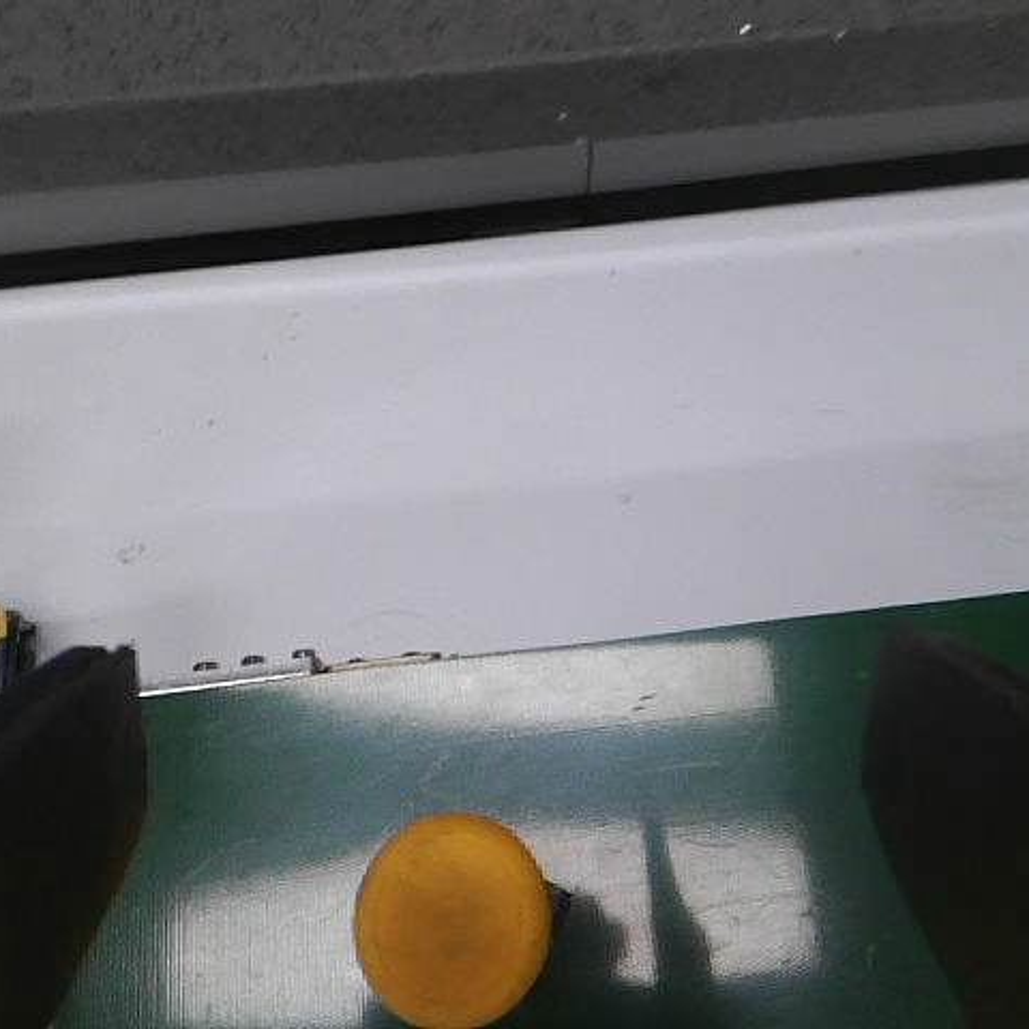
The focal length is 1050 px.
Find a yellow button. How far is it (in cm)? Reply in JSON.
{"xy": [451, 912], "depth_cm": 17.2}
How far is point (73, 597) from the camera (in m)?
0.371
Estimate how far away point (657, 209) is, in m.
0.426
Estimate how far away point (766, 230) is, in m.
0.420
